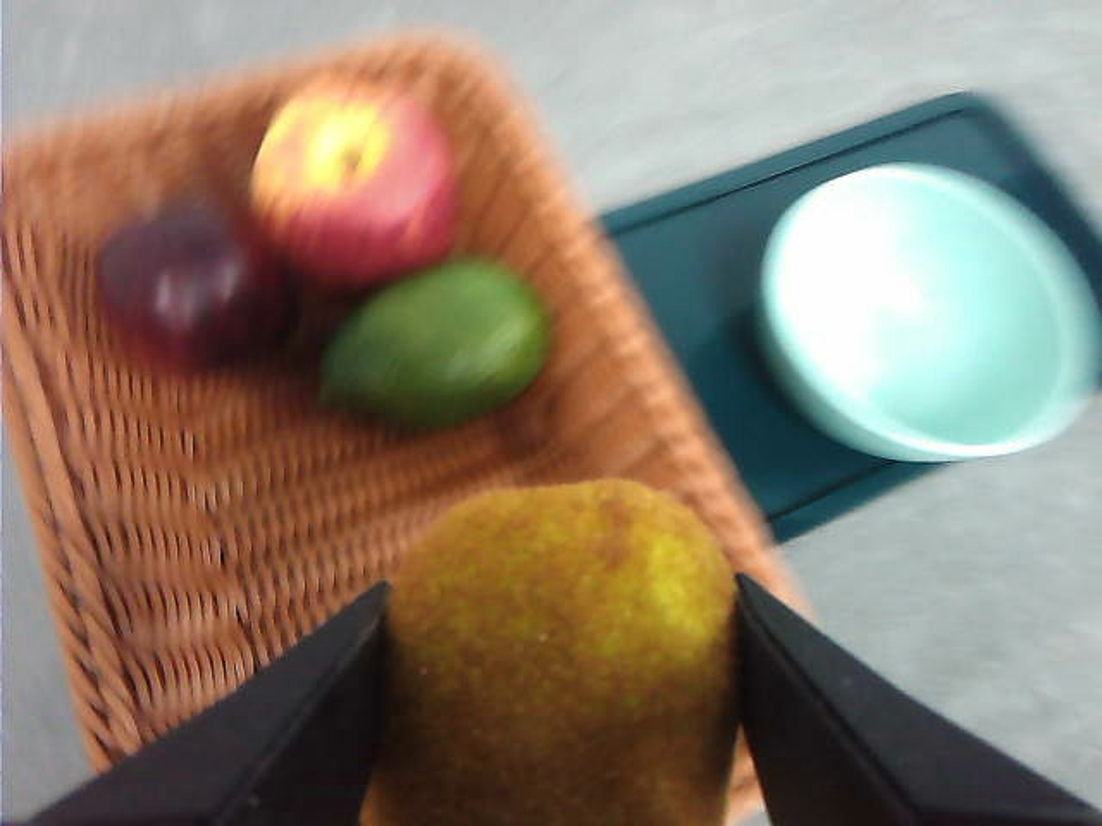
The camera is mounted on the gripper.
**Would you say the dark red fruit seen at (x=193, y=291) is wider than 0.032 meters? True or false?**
true

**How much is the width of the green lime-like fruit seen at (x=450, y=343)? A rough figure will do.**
Just about 0.05 meters.

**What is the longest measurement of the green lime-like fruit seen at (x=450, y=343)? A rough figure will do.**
Somewhere around 0.08 meters.

